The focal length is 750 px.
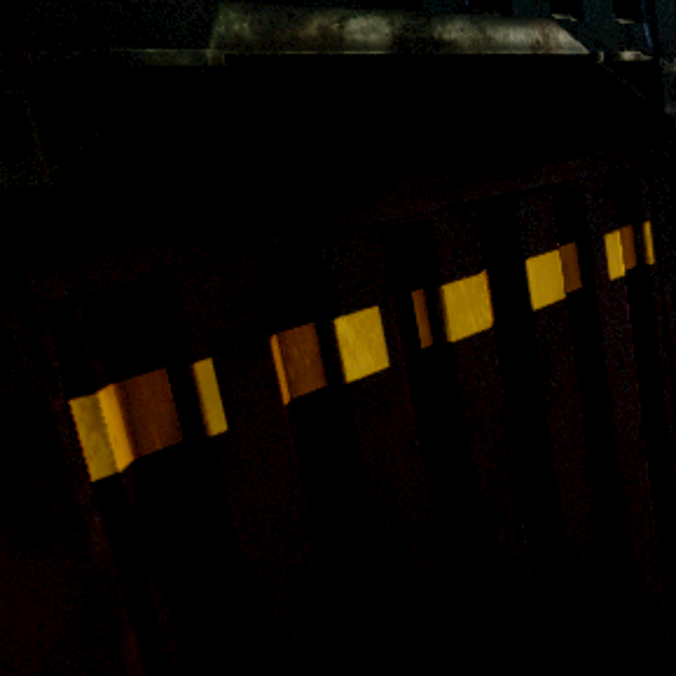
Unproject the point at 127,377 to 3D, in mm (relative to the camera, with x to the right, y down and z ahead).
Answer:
(-392, 73, 1552)

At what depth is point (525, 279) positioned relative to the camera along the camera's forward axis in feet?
7.26

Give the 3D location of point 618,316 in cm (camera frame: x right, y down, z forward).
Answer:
(100, -8, 253)

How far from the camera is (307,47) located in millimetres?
1667

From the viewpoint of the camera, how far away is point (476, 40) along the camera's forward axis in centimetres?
198

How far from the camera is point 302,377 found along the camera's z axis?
5.87 feet

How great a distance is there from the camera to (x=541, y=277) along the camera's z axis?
2.26 meters

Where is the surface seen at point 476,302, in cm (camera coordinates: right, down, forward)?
(40, -10, 209)

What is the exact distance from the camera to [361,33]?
1751 millimetres

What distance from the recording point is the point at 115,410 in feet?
5.04

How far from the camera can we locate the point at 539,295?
2254mm

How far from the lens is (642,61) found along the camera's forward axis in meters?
2.53
